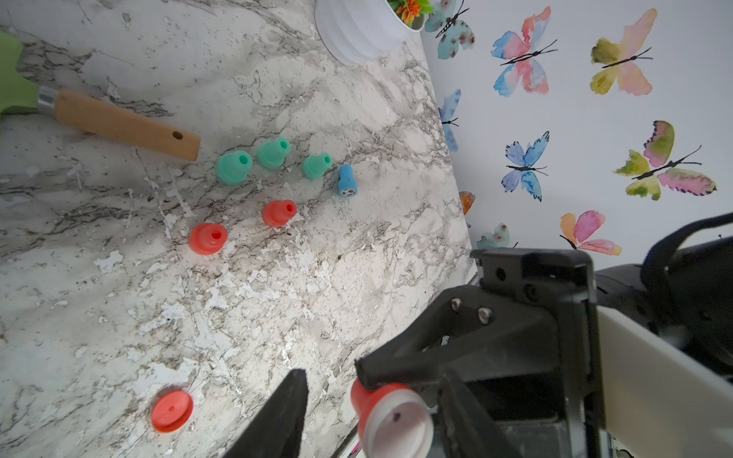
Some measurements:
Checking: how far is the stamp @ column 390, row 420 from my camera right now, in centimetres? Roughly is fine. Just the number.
9
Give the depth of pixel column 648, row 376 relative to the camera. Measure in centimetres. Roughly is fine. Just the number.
9
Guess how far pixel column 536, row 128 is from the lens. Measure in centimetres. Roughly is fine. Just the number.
57
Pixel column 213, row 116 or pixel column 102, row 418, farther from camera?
pixel column 213, row 116
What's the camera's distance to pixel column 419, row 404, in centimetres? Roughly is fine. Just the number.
9
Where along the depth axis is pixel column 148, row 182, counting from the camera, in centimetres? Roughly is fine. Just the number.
21
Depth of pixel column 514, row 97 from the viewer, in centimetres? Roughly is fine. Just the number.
58
